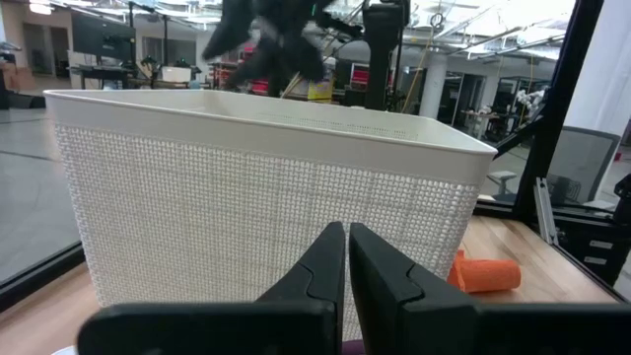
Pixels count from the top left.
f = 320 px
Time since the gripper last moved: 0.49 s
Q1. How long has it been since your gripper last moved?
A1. 0.49 s

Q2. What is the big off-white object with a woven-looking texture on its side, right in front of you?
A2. A plastic storage bin

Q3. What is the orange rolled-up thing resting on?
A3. It is resting on the wooden tabletop.

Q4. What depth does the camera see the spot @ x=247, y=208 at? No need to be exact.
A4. roughly 26 centimeters

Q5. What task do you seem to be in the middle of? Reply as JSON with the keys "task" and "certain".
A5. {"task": "reaching toward the items on a table around a storage bin, perhaps to put them in it", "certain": false}

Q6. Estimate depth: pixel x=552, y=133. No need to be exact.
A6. roughly 72 centimeters

